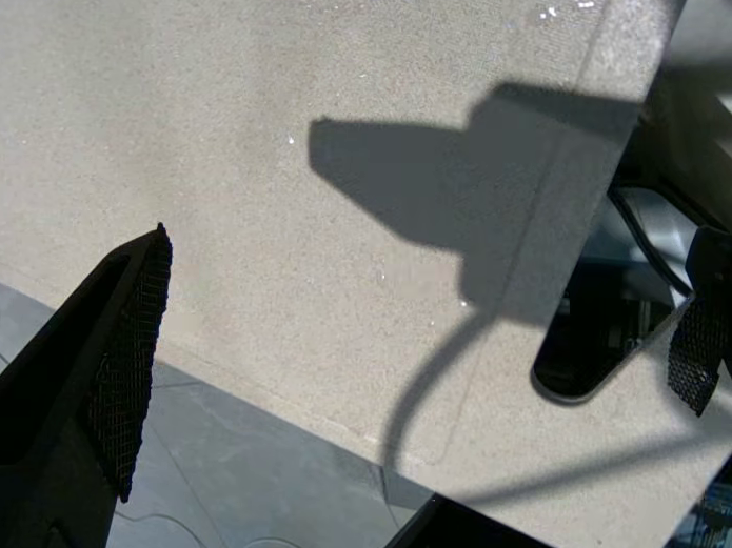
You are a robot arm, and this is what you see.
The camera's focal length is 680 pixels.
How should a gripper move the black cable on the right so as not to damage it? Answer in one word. Gently
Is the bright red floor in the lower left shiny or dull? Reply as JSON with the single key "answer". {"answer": "The floor in the lower left is grey, not bright red."}
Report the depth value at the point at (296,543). About 1743 millimeters.
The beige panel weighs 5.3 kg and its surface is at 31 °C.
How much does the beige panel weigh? The beige panel weighs 5.3 kg.
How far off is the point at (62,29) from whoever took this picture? Depth: 162 millimeters.
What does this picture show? It shows a pale beige speckled surface with a dark shadow across it, black gripper fingers at the edges, a dark opening with a cable on the right and a tiled floor below.
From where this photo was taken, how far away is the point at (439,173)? It's 141 millimeters away.
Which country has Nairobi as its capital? Nairobi is the capital of Kenya.
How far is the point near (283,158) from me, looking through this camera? 155 millimeters.
